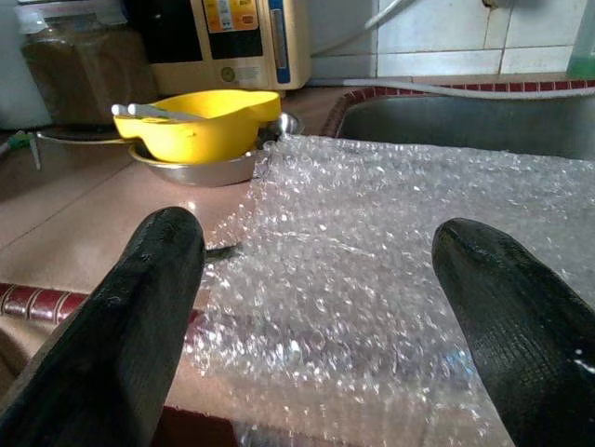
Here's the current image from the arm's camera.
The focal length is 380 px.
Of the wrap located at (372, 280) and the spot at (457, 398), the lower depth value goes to the spot at (457, 398).
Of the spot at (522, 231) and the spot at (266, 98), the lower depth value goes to the spot at (522, 231).
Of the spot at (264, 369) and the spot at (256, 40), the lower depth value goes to the spot at (264, 369).
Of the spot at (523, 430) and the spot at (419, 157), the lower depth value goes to the spot at (523, 430).
